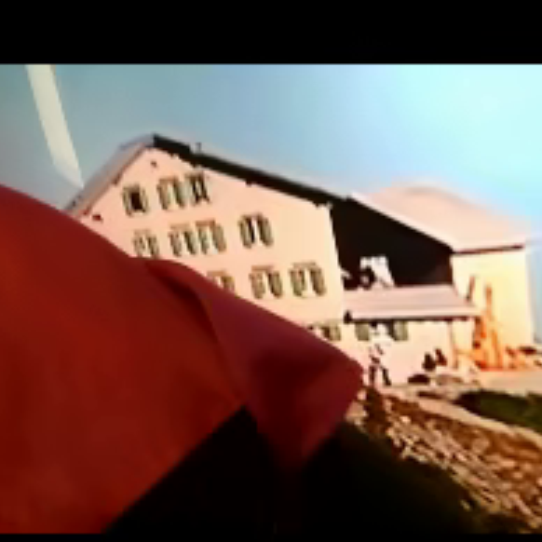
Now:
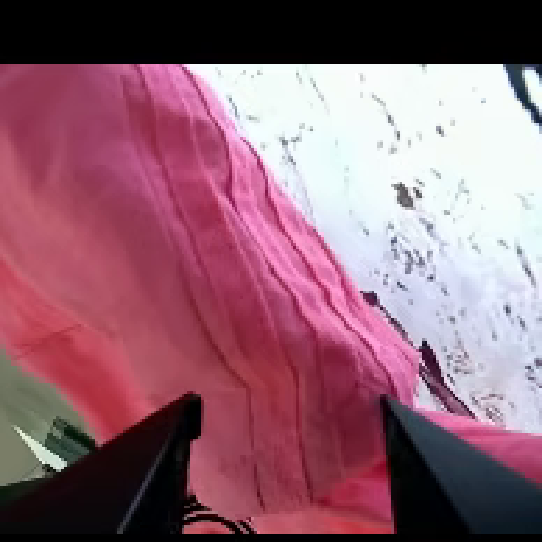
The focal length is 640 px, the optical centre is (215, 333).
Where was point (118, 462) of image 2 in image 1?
on the gripper
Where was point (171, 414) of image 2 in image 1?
on the gripper
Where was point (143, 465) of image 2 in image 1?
on the gripper
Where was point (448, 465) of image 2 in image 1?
on the gripper
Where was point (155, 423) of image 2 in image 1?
on the gripper
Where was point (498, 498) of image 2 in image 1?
on the gripper
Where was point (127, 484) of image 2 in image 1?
on the gripper
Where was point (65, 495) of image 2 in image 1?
on the gripper
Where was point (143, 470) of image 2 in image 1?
on the gripper
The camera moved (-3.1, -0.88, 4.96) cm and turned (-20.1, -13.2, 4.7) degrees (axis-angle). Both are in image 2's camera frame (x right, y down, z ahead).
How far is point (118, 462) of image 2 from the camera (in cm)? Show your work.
Same point in image 1: it moves with the camera, so can't triangulate
Depth by eye ≈ 12.3 cm
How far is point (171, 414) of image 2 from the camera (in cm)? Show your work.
Same point in image 1: it moves with the camera, so can't triangulate
Depth by eye ≈ 14.9 cm
